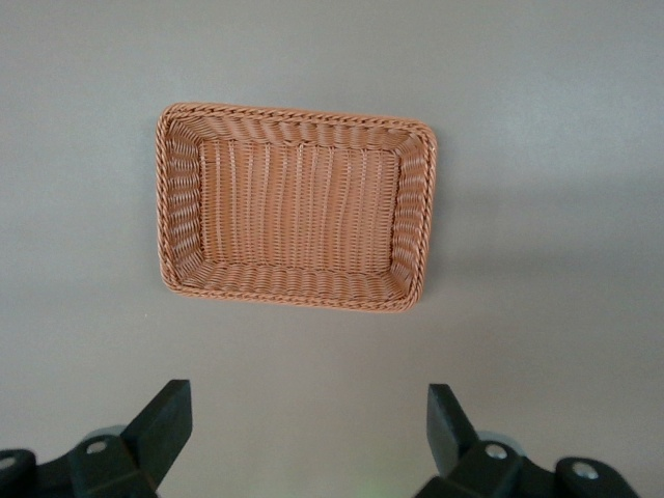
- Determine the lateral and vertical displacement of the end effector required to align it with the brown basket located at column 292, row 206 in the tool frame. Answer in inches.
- 2.0 inches left, then 3.6 inches up
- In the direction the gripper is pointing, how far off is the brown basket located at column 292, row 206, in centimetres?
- 40.8 centimetres
